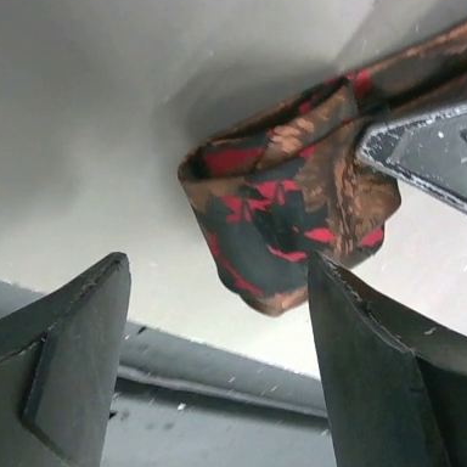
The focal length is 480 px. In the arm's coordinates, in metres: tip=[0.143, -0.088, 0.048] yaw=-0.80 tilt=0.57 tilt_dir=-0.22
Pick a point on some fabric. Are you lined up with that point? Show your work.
Fabric: pixel (277, 189)
Where the gripper would land: (166, 197)
Gap right in the picture: about 0.030 m
Gap up in the picture: about 0.010 m
Picture right, in the arm's axes = (cos(yaw), sin(yaw)) = (cos(-0.80), sin(-0.80)) = (0.697, -0.717)
Picture up, in the arm's axes = (-sin(yaw), cos(yaw)) = (0.717, 0.697)
Move = gap right * picture right + gap up * picture up = 0.030 * (0.697, -0.717) + 0.010 * (0.717, 0.697) = (0.028, -0.015) m
Target = tip + move = (0.143, -0.088) + (0.028, -0.015) = (0.171, -0.103) m
Distance to move = sqrt(0.028^2 + (-0.015)^2) = 0.032 m
Lined up (within 0.02 m)? 0.032 >= 0.02, so no
